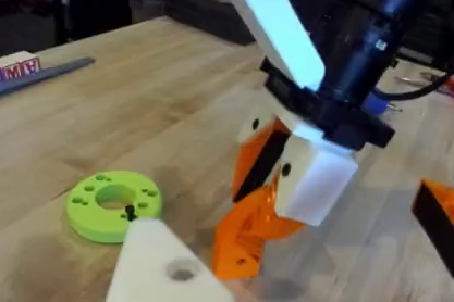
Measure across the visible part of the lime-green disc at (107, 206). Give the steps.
Physical span ≈ 8.8 cm
Edges: (75, 230), (148, 178)
Apparent span = √((148 − 75)² + (230 − 178)²) = 90 px
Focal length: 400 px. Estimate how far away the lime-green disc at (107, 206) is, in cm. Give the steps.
Depth = focal length × physical span ÷ apparent span = 400 × 8.8 ÷ 90 = 39.1 cm
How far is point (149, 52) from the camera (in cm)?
73.0
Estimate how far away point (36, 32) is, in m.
3.108
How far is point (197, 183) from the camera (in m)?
0.446
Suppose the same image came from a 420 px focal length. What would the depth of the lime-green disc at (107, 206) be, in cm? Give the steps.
Depth = focal length × physical span ÷ apparent span = 420 × 8.8 ÷ 90 = 41.1 cm
